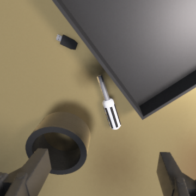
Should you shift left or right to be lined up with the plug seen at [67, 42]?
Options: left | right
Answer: left
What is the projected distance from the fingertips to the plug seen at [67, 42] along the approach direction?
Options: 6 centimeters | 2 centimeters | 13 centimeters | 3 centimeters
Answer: 13 centimeters
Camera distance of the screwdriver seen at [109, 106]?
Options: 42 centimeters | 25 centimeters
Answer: 25 centimeters
